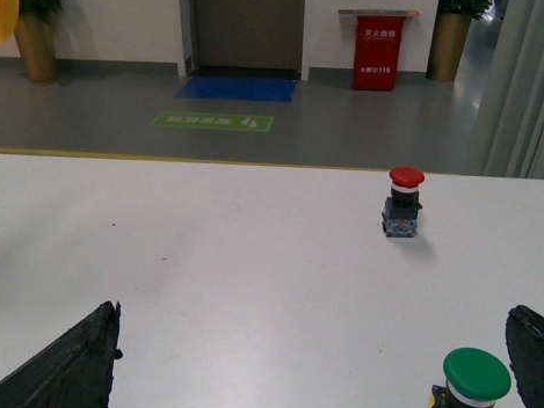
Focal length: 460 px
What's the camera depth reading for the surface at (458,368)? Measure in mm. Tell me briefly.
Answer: I'd estimate 253 millimeters.
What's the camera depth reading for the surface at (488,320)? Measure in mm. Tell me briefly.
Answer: I'd estimate 409 millimeters.
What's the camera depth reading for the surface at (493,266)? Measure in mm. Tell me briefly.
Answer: I'd estimate 477 millimeters.
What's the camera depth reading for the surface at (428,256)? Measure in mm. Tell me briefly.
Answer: I'd estimate 491 millimeters.
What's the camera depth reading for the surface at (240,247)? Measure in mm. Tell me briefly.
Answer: I'd estimate 504 millimeters.
